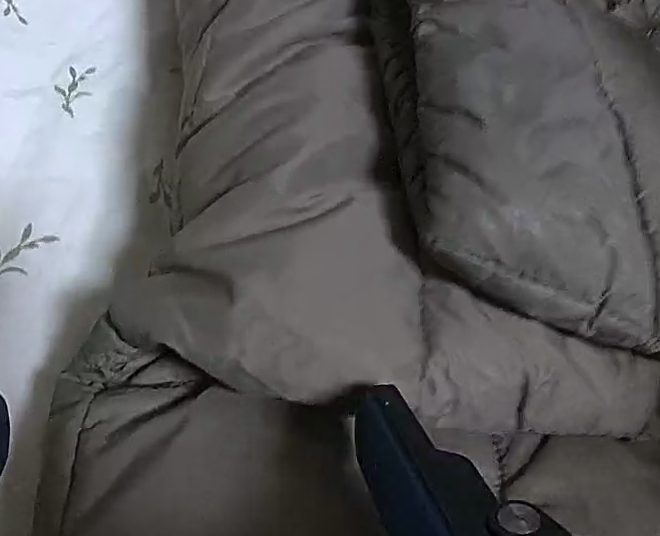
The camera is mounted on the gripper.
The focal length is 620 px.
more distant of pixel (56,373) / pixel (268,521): Pixel (56,373).
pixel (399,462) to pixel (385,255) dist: 0.055m.
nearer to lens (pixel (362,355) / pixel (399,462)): Pixel (399,462).
